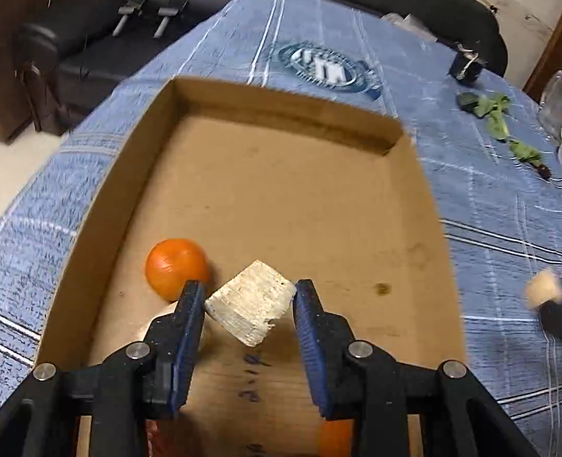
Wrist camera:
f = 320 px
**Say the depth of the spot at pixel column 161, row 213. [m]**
0.194m.

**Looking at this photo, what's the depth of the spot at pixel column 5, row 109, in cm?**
94.2cm or so.

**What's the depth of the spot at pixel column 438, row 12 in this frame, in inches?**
Looks like 38.5in.

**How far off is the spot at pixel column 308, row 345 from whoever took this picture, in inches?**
The spot at pixel column 308, row 345 sits about 3.6in away.

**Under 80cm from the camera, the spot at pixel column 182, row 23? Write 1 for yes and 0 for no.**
0

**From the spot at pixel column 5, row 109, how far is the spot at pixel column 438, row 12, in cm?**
It's about 193.3cm.

